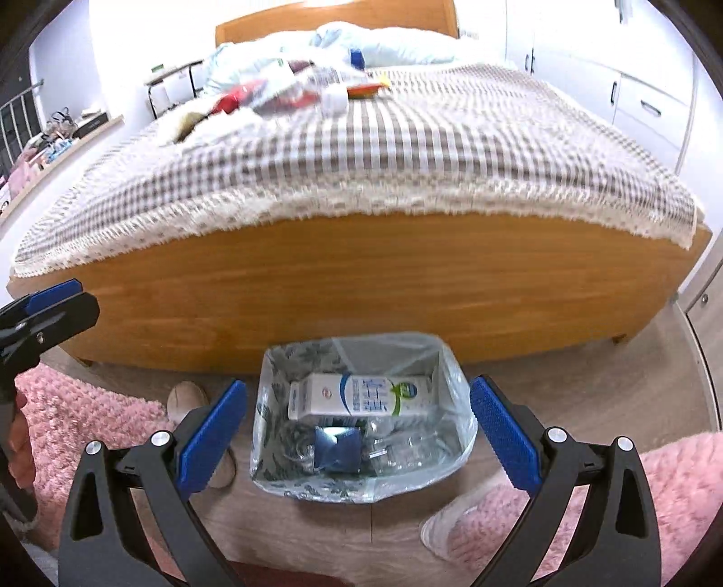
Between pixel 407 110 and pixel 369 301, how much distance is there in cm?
21.4

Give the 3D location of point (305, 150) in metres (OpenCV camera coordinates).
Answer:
(-0.043, -0.118, 0.195)

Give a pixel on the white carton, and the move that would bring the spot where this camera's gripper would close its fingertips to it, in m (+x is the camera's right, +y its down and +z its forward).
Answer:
(359, 398), offset (-0.001, 0.113, 0.276)

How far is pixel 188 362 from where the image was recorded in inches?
18.41

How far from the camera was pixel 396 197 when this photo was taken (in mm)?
210

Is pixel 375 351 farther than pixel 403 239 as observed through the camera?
Yes

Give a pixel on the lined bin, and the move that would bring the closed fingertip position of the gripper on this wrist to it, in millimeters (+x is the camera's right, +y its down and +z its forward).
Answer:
[457,384], offset (119, 68, 189)

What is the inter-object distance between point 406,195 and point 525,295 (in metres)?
0.218

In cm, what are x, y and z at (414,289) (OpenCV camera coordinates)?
(6.0, -1.1, 30.0)

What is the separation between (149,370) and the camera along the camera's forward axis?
573mm

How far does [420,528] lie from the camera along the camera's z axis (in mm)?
348

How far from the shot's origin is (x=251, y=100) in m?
0.250

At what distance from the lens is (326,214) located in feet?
0.721

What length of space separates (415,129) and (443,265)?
13.5cm

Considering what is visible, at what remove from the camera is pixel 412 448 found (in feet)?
1.253

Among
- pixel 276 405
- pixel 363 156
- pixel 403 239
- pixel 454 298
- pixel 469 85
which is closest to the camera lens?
pixel 363 156

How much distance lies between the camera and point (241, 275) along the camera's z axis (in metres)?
0.275

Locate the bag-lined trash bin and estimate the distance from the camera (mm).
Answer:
(271, 361), 376 mm

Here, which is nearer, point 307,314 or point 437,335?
point 307,314

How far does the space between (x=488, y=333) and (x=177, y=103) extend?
244.5 cm
